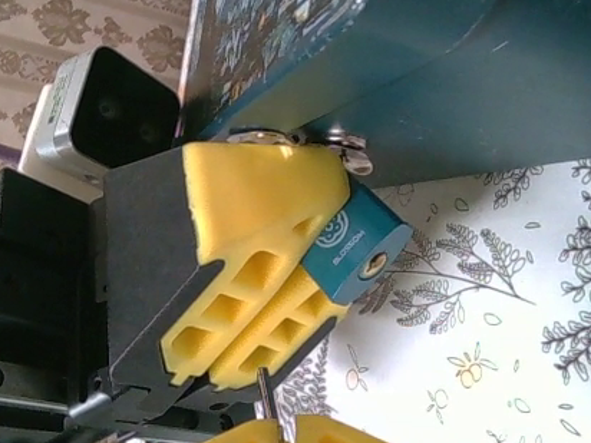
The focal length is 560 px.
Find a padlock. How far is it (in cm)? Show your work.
Position in the image: (359, 250)
Edges: (320, 287), (383, 204)
Size in pixels = sqrt((383 - 320)^2 + (287 - 204)^2) = 104 px
True size: about 2.4 cm
Distance from the camera = focal length * true size / size in pixels = 560 * 2.4 / 104 = 12.9 cm
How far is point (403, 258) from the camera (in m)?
0.19
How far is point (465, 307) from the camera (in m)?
0.16
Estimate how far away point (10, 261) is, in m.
0.14
